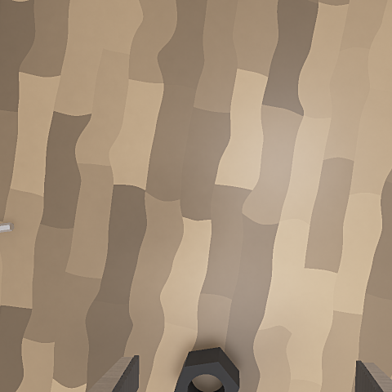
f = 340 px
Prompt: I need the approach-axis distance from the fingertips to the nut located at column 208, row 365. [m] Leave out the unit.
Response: 0.085

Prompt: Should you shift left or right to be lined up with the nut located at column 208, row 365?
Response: left

